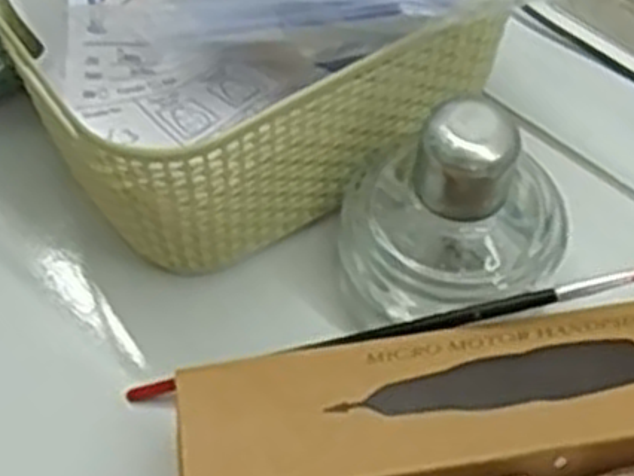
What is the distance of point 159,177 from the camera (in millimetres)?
321

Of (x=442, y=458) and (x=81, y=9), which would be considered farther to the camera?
(x=81, y=9)

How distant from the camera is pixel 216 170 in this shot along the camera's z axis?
32.4 centimetres

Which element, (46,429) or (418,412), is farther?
(46,429)

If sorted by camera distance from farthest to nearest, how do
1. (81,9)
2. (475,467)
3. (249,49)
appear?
(249,49) > (81,9) > (475,467)

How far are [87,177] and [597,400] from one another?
0.170m

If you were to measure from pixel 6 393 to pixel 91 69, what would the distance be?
11.0cm

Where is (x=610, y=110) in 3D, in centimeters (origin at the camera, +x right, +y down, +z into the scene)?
(11.9, -5.1, 42.8)

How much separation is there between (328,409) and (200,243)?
0.075m

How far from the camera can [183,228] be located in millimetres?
345

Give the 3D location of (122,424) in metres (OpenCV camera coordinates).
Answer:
(-0.063, 0.060, 0.356)

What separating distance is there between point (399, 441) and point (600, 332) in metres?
0.072

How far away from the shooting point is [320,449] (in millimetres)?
310

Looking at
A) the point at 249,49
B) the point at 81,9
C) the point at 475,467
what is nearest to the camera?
the point at 475,467

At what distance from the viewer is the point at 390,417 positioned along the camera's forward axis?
31.5 cm

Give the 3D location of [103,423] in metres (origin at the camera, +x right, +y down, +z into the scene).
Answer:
(-0.069, 0.060, 0.355)

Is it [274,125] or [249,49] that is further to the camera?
[249,49]

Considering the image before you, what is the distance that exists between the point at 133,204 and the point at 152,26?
8.0cm

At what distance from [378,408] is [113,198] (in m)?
0.105

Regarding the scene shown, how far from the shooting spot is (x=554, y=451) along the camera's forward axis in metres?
0.308

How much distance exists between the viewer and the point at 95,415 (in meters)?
0.357

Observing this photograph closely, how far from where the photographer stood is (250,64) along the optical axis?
1.282 ft

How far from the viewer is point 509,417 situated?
31.3cm
